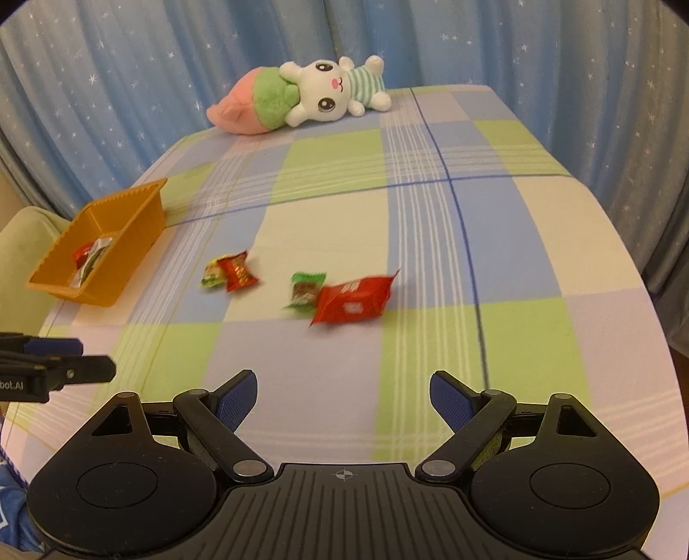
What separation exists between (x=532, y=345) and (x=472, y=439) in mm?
173

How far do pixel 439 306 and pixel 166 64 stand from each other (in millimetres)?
913

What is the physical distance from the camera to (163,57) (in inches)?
22.75

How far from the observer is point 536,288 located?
0.230 metres

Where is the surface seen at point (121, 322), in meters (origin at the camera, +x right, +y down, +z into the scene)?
(-0.269, 0.030, 0.322)

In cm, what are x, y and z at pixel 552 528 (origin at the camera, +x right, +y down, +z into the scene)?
(3.5, 3.8, 3.5)

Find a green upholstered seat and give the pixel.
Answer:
(26, 241)

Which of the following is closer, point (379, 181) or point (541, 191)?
point (541, 191)

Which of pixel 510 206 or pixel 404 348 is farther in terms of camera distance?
pixel 510 206

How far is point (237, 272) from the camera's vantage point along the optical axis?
30.0 centimetres

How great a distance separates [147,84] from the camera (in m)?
0.641

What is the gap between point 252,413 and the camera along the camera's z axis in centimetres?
22.2

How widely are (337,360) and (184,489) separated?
19.1 centimetres

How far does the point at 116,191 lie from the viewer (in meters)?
0.993

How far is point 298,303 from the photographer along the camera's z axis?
10.35 inches

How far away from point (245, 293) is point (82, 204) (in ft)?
4.279

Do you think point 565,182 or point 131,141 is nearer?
point 565,182

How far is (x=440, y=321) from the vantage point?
0.236 m
